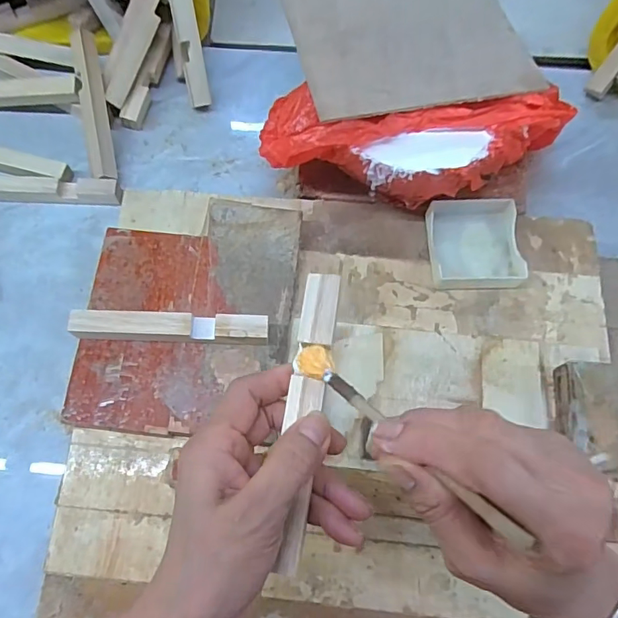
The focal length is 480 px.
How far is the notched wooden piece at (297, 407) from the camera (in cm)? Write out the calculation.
Edge pixels: (322, 274), (279, 575)
Actual size: about 14.9 cm
Apparent size = sqrt((322 - 279)^2 + (575 - 274)^2) = 304 px
Depth = focal length * actual size / apparent size = 480 * 14.9 / 304 = 23.5 cm
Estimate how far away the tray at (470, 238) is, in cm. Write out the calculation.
Edge pixels: (429, 261), (526, 262)
Actual size: about 8.1 cm
Apparent size = sqrt((526 - 429)^2 + (262 - 261)^2) = 97 px
Depth = focal length * actual size / apparent size = 480 * 8.1 / 97 = 40.1 cm
